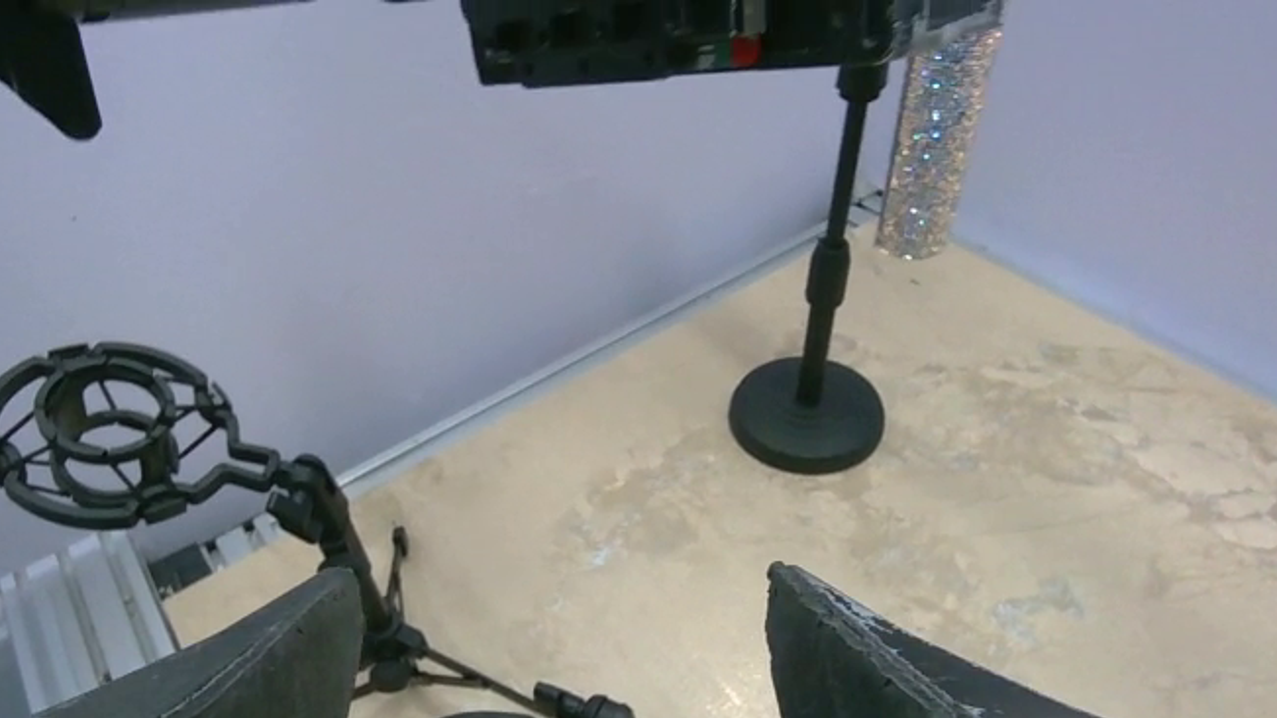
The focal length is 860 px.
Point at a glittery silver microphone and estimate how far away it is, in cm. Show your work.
Position in the image: (944, 87)
Edges: (898, 129), (970, 148)
Apparent span = √((970 - 898)² + (148 - 129)²) = 74 px
Real span ≈ 3.6 cm
Depth = focal length · real span / apparent span = 860 · 3.6 / 74 = 41.8 cm
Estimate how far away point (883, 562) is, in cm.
53.8
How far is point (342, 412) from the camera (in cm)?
65.3
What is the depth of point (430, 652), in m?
0.480
